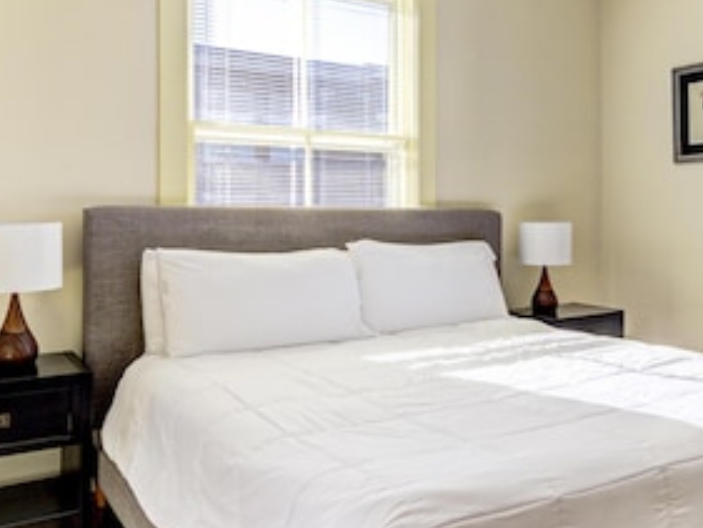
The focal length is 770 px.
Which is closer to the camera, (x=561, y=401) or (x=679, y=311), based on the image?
(x=561, y=401)

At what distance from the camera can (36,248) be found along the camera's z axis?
286 cm

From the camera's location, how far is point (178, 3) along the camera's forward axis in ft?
11.7

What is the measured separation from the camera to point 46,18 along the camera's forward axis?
3.32 meters

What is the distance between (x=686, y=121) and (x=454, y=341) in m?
2.26

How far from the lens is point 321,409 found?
218cm

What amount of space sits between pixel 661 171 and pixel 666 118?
0.32 m

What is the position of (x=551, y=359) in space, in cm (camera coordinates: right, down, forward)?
(75, 35, 278)

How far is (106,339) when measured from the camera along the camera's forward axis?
3283mm

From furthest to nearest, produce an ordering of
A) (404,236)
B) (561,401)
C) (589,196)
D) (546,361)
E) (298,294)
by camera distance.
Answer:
(589,196), (404,236), (298,294), (546,361), (561,401)

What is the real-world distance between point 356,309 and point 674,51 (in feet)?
8.61

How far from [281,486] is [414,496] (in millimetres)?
342

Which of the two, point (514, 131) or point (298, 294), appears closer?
point (298, 294)

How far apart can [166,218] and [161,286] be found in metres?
0.36

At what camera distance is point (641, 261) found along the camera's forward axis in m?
4.68

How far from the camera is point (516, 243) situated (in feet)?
15.0

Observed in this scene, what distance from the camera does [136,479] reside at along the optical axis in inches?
100

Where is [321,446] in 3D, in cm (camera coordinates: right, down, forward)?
(-6, 44, 184)

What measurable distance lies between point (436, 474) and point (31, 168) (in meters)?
2.41

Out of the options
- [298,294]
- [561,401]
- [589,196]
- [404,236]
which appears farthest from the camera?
[589,196]

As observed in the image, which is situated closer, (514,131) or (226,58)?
(226,58)

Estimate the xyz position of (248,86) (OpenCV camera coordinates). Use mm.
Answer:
(-474, -852, 3795)

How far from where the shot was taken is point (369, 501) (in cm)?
147
